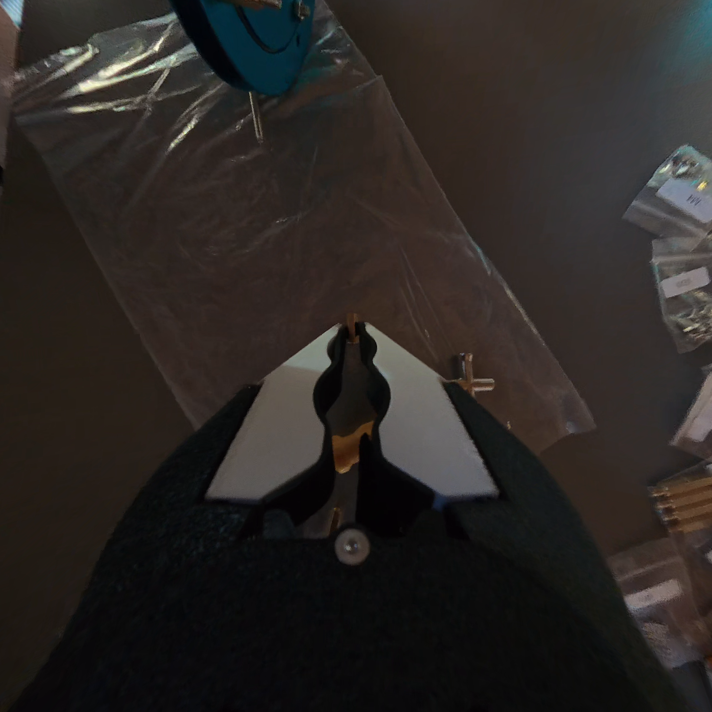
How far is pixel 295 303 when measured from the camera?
156 mm

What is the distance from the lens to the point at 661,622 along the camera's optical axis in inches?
5.92

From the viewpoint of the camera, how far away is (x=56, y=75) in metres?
0.16

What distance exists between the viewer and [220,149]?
16.1cm

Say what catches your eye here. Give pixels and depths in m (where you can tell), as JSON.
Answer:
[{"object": "rod", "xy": [256, 117], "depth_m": 0.161}, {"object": "clear plastic bag", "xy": [231, 216]}, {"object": "small brass standoff", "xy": [351, 322]}, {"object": "small cross-shaped metal wrench", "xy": [472, 379], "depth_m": 0.153}]

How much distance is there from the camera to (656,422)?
0.16 meters

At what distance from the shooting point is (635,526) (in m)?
0.16

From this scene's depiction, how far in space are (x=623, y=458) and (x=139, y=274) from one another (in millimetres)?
271

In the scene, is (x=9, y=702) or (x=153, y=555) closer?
(x=153, y=555)

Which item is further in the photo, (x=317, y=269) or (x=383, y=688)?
(x=317, y=269)

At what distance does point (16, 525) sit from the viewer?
0.14 meters

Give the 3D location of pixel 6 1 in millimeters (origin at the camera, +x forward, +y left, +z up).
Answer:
(171, 200, 203)

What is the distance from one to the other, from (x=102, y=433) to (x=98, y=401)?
1.6cm

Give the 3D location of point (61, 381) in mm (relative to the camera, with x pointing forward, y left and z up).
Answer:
(147, 145, -13)

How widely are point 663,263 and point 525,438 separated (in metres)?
0.13

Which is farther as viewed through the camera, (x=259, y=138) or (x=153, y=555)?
(x=259, y=138)

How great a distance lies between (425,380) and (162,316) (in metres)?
0.14

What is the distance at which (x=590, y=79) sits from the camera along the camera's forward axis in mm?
175
